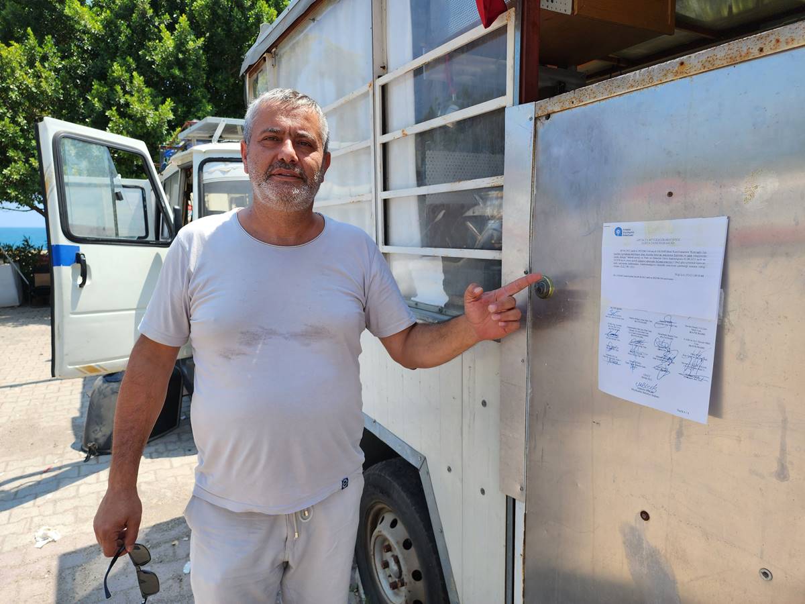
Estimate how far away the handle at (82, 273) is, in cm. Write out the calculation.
Opposite edges: (79, 251), (83, 287)
Physical size ~ 18.9 cm
Size in pixels = sqrt((83 - 79)**2 + (287 - 251)**2) = 36 px
Focal length ~ 540 px
Depth = focal length * physical size / size in pixels = 540 * 18.9 / 36 = 283.5 cm
